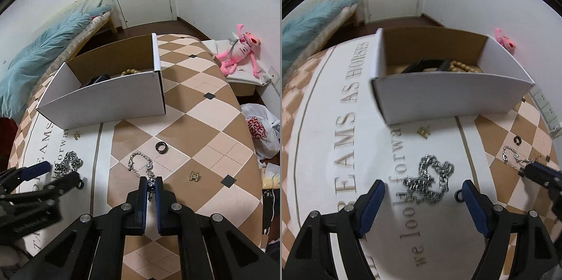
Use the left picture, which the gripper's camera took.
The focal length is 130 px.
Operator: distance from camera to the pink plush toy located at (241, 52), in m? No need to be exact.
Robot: Somewhere near 0.43 metres.
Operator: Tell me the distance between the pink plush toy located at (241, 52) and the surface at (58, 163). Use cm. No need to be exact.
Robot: ~87 centimetres
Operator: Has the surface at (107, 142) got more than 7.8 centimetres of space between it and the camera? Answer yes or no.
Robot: yes
